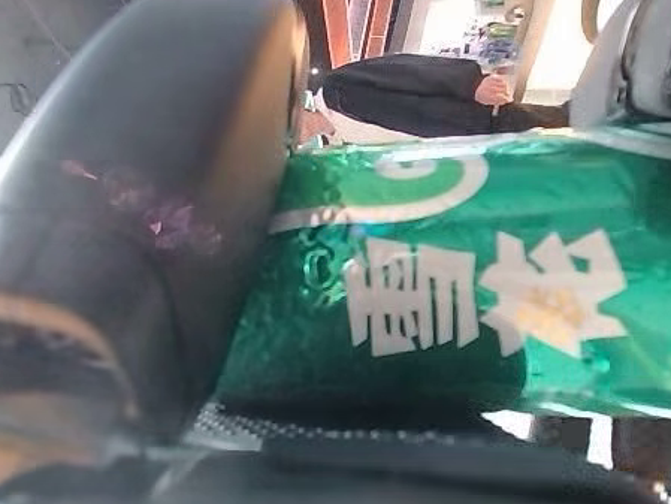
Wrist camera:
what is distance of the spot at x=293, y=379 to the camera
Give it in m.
approx. 0.074 meters
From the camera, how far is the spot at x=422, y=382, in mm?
approx. 76 millimeters
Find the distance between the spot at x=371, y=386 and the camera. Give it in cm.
approx. 7.5 centimeters
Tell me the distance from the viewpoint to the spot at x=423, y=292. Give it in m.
approx. 0.074 meters
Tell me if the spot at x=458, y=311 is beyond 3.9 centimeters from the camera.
yes
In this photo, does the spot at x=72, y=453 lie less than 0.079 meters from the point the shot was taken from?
yes
